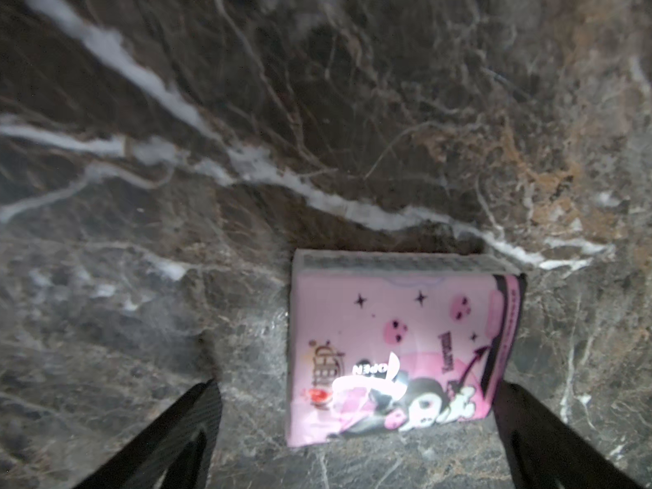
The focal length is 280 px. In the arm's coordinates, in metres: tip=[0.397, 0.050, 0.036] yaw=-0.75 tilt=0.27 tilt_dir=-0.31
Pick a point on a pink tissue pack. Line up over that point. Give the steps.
Pink tissue pack: at (402, 343)
Going straight down, the gripper lands at: (363, 396)
Error right in the image ≈ 0.009 m
Error up in the image ≈ 0.027 m
Image right, in the arm's axes = (cos(yaw), sin(yaw)) = (cos(-0.75), sin(-0.75)) = (0.732, -0.682)
Image up, in the arm's axes = (-sin(yaw), cos(yaw)) = (0.682, 0.732)
Move = error right × image right + error up × image up = 0.009 × (0.732, -0.682) + 0.027 × (0.682, 0.732) = (0.025, 0.014) m
New position = tip + move = (0.397, 0.050) + (0.025, 0.014) = (0.422, 0.064) m
Length of the move = √(0.025² + 0.014²) = 0.029 m
Already lined up (within 0.02 m)? 0.029 ≥ 0.02, so no
